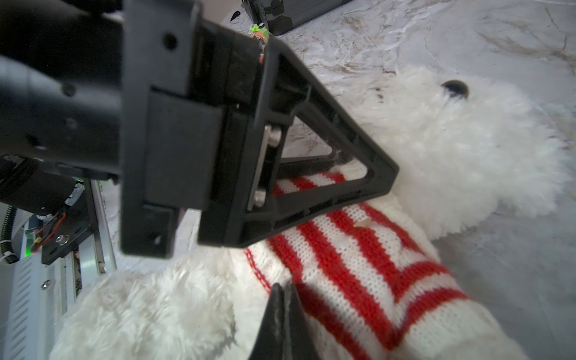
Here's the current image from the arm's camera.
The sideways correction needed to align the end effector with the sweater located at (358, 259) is 33 millimetres to the right.
